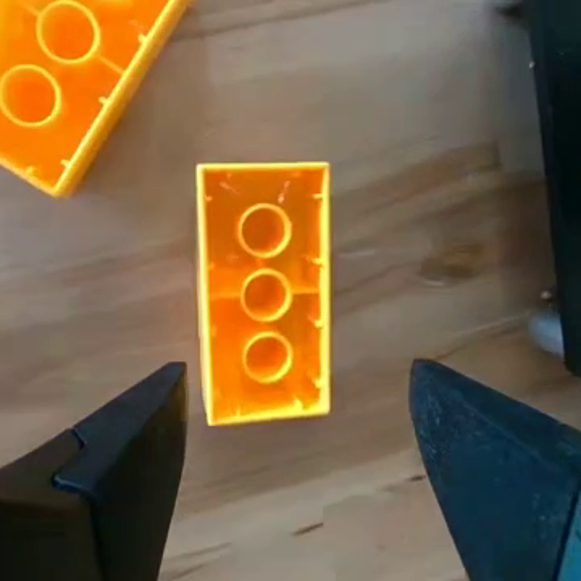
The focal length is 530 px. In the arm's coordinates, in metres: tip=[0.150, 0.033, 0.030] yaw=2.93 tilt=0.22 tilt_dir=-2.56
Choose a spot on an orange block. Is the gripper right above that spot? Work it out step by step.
Orange block: pixel (265, 268)
Spot straight below the gripper: (279, 347)
Error right in the picture ≈ -0.003 m
Error up in the picture ≈ 0.020 m
Picture right, in the arm's axes = (cos(yaw), sin(yaw)) = (cos(2.93), sin(2.93)) = (-0.978, 0.210)
Picture up, in the arm's axes = (-sin(yaw), cos(yaw)) = (-0.210, -0.978)
Move = error right * picture right + error up * picture up = -0.003 * (-0.978, 0.210) + 0.020 * (-0.210, -0.978) = (-0.001, -0.020) m
Target = tip + move = (0.150, 0.033) + (-0.001, -0.020) = (0.149, 0.013) m
Length of the move = sqrt((-0.001)^2 + (-0.020)^2) = 0.02002 m
Lined up (within 0.02 m)? 0.02002 >= 0.02, so no
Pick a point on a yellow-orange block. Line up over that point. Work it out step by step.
Yellow-orange block: pixel (31, 91)
Spot straight below the gripper: (279, 347)
Error right in the picture ≈ -0.056 m
Error up in the picture ≈ 0.060 m
Picture right, in the arm's axes = (cos(yaw), sin(yaw)) = (cos(2.93), sin(2.93)) = (-0.978, 0.210)
Picture up, in the arm's axes = (-sin(yaw), cos(yaw)) = (-0.210, -0.978)
Move = error right * picture right + error up * picture up = -0.056 * (-0.978, 0.210) + 0.060 * (-0.210, -0.978) = (0.042, -0.070) m
Target = tip + move = (0.150, 0.033) + (0.042, -0.070) = (0.192, -0.037) m
Length of the move = sqrt(0.042^2 + (-0.070)^2) = 0.082 m
Lined up to begin with (within 0.02 m)? 0.082 >= 0.02, so no
